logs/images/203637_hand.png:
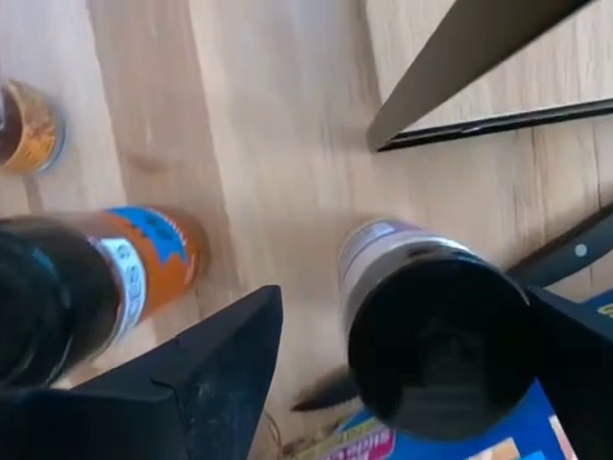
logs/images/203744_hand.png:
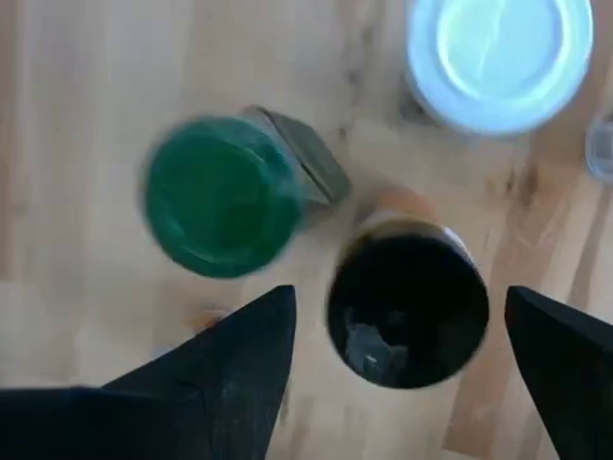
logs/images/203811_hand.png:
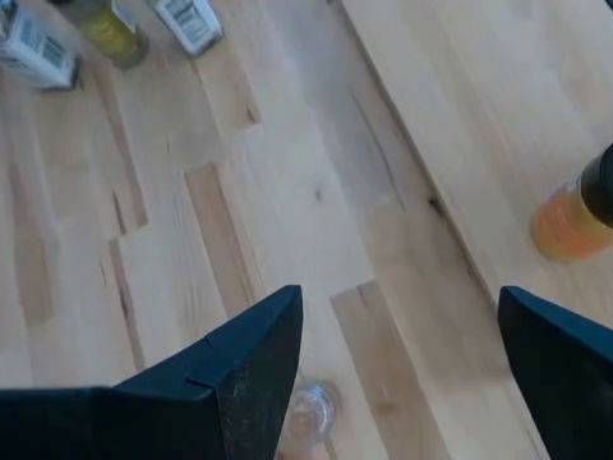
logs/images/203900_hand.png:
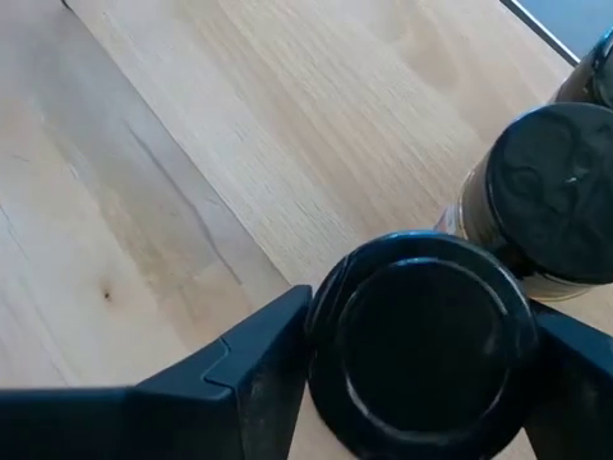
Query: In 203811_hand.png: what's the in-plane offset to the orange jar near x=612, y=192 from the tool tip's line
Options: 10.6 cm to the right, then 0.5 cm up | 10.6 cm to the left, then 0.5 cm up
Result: 10.6 cm to the right, then 0.5 cm up
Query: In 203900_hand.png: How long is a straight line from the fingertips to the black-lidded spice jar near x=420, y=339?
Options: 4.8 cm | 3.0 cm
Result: 3.0 cm
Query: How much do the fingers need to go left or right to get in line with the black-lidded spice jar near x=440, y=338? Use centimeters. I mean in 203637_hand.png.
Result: 0.6 cm to the right.
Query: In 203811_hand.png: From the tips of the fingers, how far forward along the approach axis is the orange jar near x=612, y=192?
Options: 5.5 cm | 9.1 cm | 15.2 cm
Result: 9.1 cm
